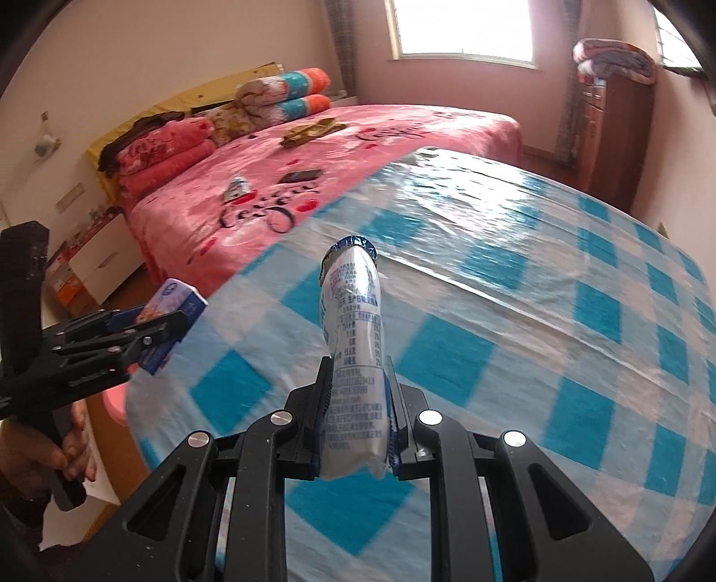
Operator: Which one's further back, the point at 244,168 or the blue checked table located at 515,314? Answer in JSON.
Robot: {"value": "point at 244,168"}
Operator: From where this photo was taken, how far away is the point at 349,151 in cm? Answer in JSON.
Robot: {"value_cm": 81.8}
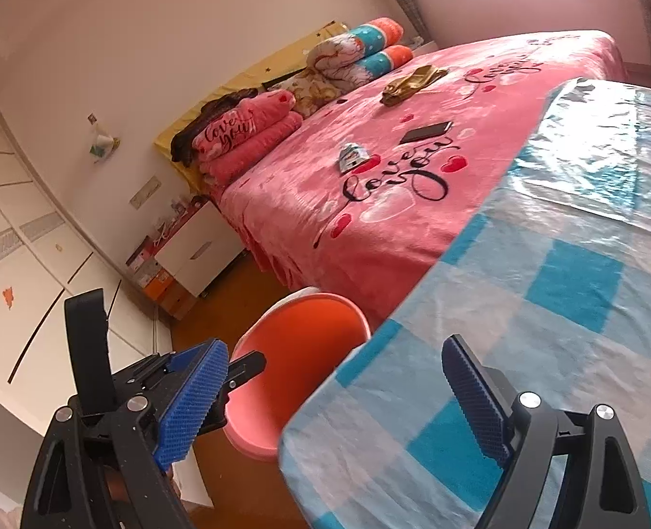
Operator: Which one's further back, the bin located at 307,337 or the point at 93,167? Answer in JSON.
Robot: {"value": "point at 93,167"}
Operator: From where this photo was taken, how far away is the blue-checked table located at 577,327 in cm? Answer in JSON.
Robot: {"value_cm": 11.7}
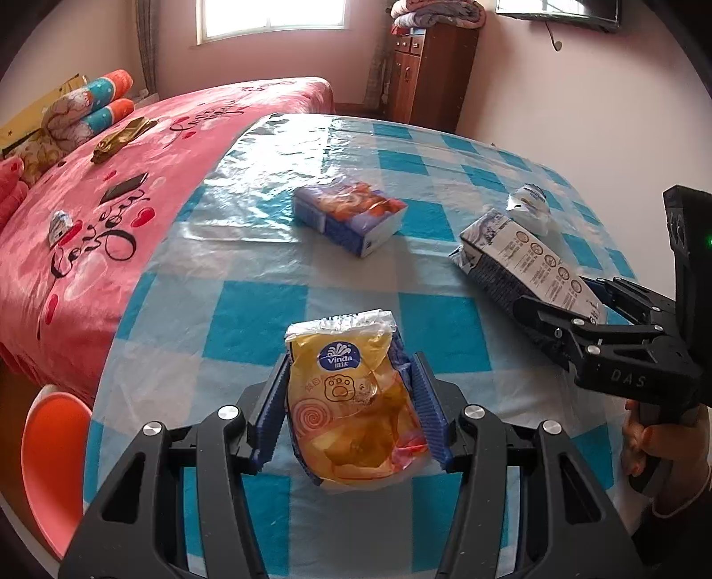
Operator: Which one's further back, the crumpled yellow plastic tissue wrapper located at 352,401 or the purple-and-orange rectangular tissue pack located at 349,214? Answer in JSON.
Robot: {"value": "purple-and-orange rectangular tissue pack"}
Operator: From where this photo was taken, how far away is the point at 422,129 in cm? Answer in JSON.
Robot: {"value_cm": 38.4}
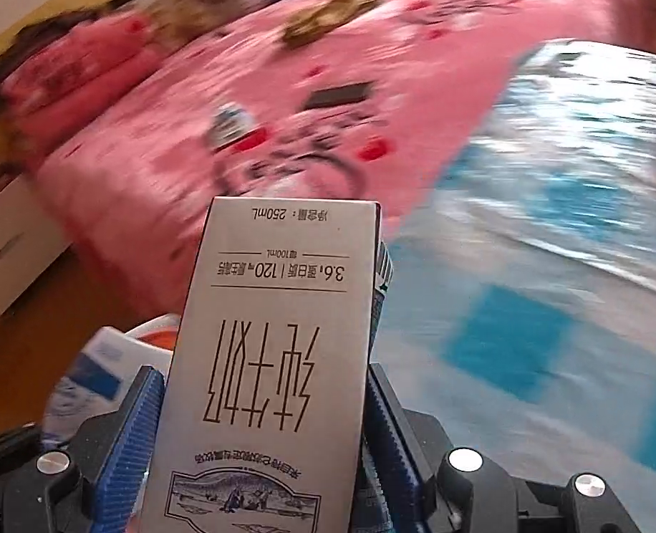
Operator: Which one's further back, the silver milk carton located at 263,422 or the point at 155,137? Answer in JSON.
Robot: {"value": "point at 155,137"}
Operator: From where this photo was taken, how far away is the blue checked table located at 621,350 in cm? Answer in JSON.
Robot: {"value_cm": 18.2}
